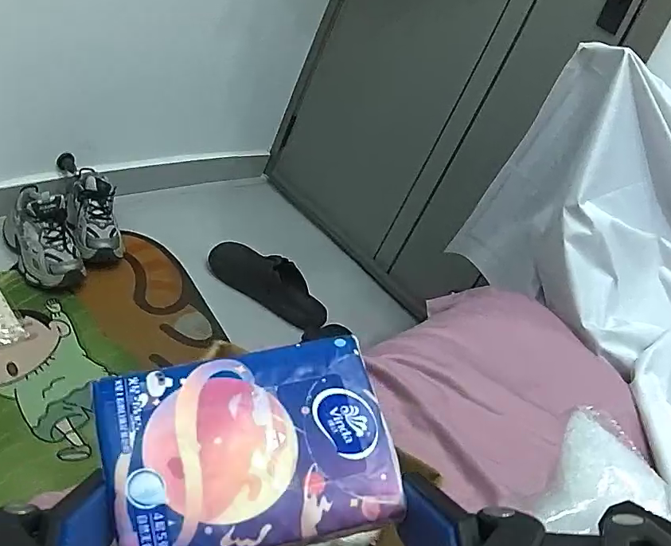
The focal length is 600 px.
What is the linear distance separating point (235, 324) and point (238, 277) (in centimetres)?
11.3

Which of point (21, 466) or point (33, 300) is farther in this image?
point (33, 300)

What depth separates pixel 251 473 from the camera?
12.1 cm

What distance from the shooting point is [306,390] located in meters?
0.136

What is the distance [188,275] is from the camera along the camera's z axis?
1.186 metres

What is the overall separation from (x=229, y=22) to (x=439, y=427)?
1.077m

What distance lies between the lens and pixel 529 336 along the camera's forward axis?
2.052 ft

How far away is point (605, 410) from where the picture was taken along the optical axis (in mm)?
576

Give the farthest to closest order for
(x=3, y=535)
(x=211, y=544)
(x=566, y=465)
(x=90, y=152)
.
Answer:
1. (x=90, y=152)
2. (x=566, y=465)
3. (x=211, y=544)
4. (x=3, y=535)

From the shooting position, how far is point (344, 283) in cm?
140.1

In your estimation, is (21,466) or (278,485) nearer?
(278,485)

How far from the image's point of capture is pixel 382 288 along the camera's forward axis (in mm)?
1446

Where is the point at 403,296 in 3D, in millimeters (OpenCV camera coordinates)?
(165, 54, 1422)

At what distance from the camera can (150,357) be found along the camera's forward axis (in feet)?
3.169

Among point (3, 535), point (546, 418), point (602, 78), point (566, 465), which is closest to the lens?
point (3, 535)

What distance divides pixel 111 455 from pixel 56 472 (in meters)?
0.730

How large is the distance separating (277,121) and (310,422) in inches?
59.19

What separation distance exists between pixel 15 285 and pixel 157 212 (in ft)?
1.419

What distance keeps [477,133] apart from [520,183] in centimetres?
44.8

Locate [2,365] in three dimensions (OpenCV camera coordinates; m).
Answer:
(-0.514, 0.135, 0.809)

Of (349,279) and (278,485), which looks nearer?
(278,485)

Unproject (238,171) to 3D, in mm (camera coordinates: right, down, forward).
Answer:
(-256, -274, 1566)

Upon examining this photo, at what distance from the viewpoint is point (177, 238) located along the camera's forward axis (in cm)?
127.1
